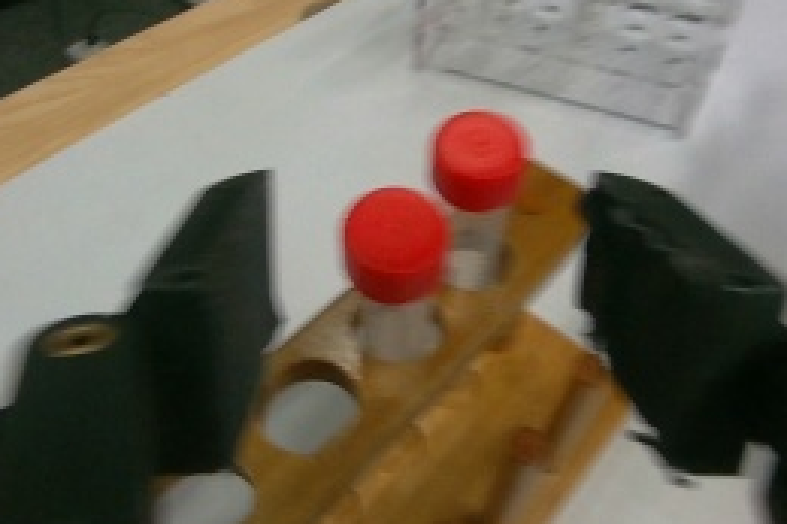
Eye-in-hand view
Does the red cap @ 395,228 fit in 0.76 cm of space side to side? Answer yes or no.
no
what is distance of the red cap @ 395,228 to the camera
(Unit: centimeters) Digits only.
12.2
